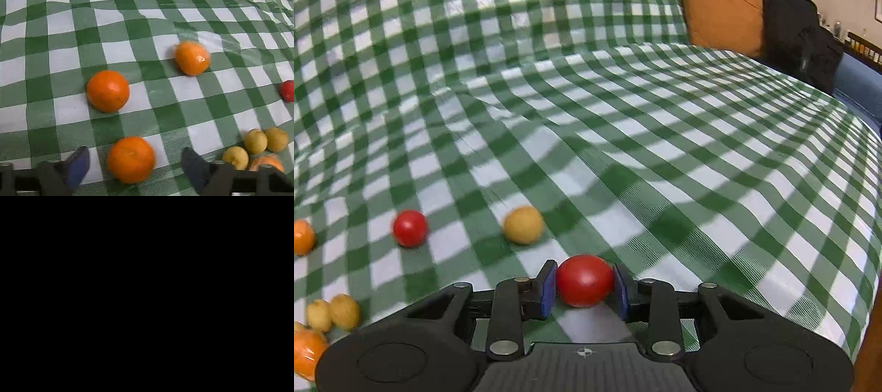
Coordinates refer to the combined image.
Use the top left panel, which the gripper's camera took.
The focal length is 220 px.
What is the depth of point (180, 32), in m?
0.263
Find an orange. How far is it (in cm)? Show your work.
Location: (130, 159)
Edge pixels: (107, 160), (155, 160)
Size in the image = 155 - 107 = 48 px
Physical size ≈ 3.8 cm
Distance from the camera = focal length * physical size / size in the image = 220 * 3.8 / 48 = 17.4 cm
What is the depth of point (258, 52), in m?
0.276
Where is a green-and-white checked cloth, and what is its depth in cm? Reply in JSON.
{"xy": [31, 19], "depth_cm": 24.1}
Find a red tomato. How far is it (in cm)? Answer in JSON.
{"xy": [290, 90], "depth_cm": 23.5}
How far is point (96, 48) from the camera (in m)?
0.233
